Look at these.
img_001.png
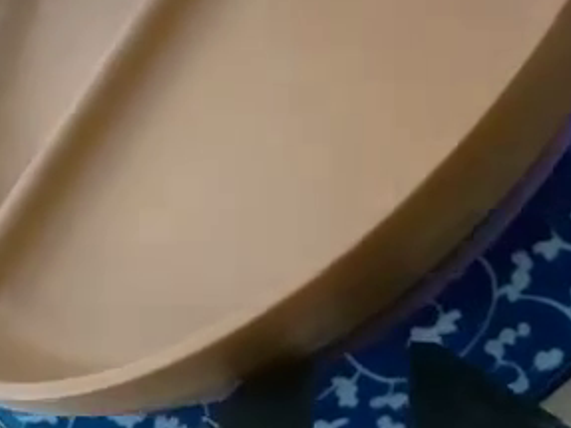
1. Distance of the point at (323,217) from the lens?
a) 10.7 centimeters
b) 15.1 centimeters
a) 10.7 centimeters
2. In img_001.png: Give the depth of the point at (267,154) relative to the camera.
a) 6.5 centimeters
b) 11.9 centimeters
b) 11.9 centimeters
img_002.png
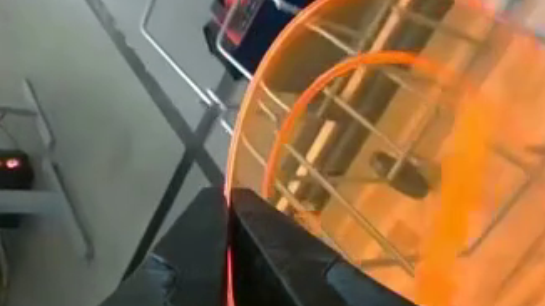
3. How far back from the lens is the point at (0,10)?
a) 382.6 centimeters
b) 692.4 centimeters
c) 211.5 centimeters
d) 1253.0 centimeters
a) 382.6 centimeters
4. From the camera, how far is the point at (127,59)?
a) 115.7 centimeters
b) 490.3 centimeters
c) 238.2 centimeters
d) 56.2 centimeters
c) 238.2 centimeters
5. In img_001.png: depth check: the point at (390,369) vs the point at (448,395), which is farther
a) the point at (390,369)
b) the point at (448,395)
a) the point at (390,369)
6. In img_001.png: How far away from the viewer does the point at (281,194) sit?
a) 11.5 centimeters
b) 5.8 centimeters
a) 11.5 centimeters
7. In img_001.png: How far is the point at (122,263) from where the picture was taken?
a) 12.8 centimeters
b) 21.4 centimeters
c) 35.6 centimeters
a) 12.8 centimeters
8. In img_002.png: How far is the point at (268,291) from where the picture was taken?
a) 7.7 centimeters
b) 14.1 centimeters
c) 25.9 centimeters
a) 7.7 centimeters
